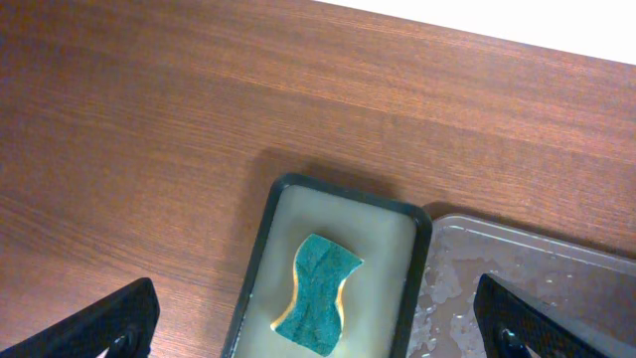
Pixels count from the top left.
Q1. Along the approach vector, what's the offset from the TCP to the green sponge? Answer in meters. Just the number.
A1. 0.173

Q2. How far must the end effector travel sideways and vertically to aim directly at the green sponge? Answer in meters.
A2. 0.009 left and 0.221 down

